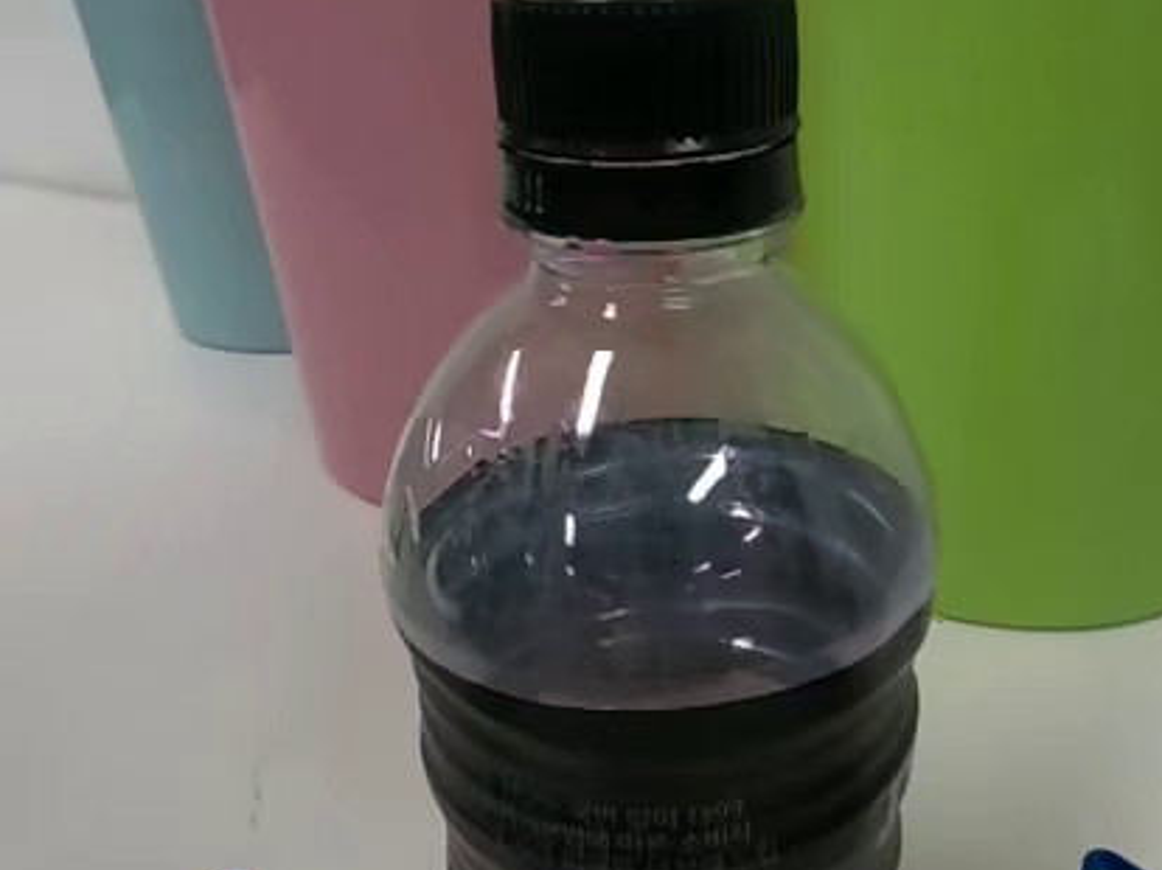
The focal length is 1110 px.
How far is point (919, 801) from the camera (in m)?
0.266
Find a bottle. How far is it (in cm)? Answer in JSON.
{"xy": [660, 596], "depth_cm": 11.4}
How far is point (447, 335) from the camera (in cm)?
35.3
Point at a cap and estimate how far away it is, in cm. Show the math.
Pixel: (596, 105)
Edge pixels: (498, 112), (795, 99)
Span in the image = sqrt((795 - 498)**2 + (112 - 99)**2) = 297 px
True span ~ 2.9 cm
Distance = focal length * true span / span in the image = 1110 * 2.9 / 297 = 10.8 cm
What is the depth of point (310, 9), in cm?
30.2
